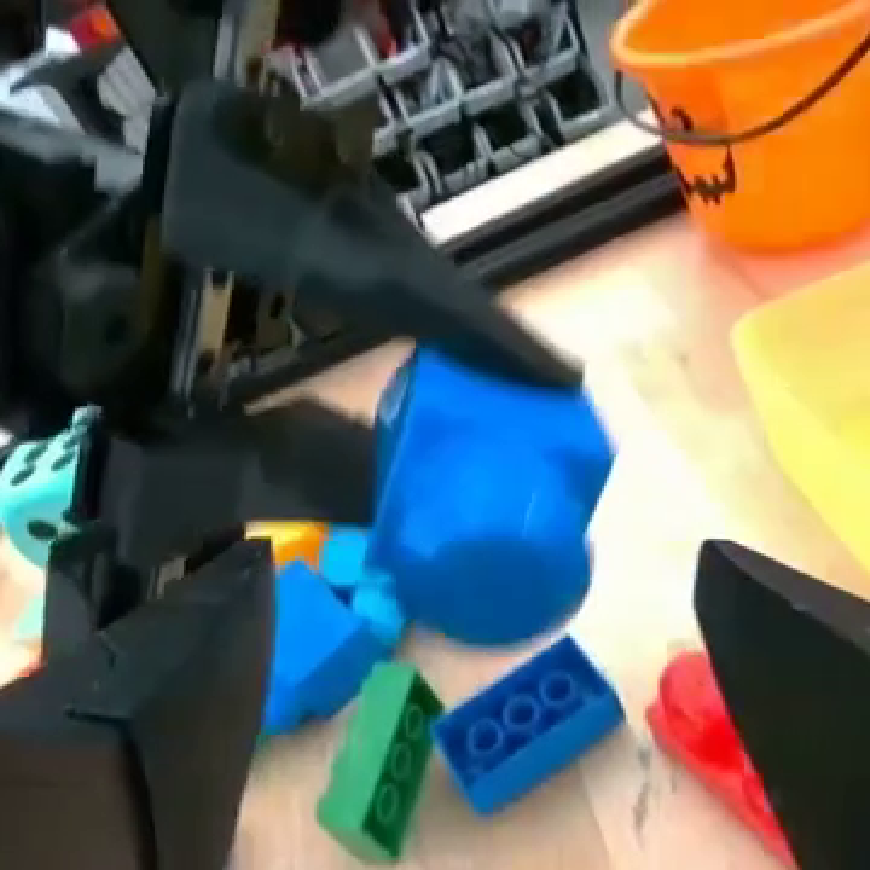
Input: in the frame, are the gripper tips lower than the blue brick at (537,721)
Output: No.
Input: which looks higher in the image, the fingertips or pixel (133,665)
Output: The fingertips.
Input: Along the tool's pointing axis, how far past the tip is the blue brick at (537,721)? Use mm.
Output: ~126 mm.
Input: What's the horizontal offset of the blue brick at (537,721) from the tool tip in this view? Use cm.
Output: 3 cm to the right.
